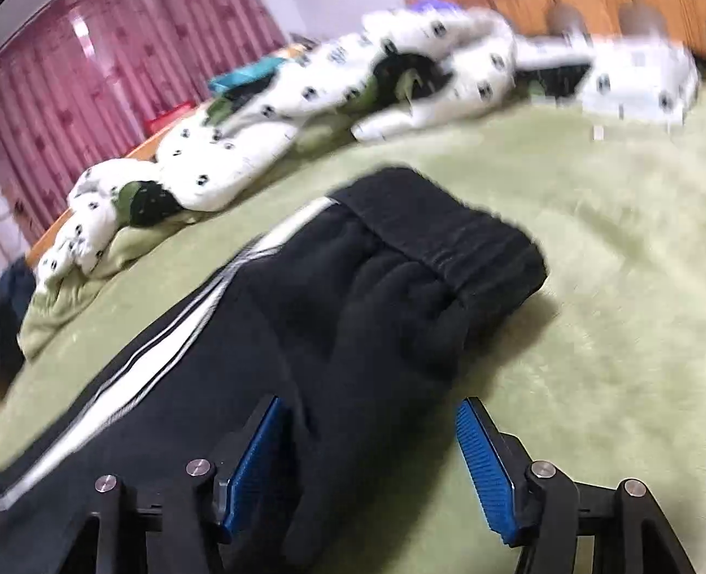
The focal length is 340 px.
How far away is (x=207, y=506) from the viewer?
61 millimetres

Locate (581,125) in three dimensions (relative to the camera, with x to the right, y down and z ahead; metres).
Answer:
(0.292, -0.221, 0.327)

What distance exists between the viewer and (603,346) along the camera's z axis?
0.381 feet

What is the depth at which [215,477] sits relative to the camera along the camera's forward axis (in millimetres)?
69

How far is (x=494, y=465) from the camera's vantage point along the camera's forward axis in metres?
0.073

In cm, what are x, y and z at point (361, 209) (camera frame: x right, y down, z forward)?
(0.5, -4.3, 18.4)

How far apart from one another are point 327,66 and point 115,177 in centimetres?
54.5

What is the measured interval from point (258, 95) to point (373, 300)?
63.4 centimetres

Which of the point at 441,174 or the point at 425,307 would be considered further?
the point at 441,174

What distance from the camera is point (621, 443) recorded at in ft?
0.271

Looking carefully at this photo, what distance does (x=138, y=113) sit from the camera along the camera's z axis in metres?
1.722

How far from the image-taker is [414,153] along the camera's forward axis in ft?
1.397

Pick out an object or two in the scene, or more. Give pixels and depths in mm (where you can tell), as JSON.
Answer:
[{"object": "pink curtain", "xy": [109, 70]}, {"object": "pants", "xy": [342, 326], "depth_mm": 143}]

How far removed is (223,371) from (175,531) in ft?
0.444

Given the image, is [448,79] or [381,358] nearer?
[381,358]

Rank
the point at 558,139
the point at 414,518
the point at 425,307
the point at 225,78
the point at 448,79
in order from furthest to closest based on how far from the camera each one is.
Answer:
the point at 225,78
the point at 448,79
the point at 558,139
the point at 425,307
the point at 414,518

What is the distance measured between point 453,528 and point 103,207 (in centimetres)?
87.5

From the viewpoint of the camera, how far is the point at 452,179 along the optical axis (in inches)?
12.08
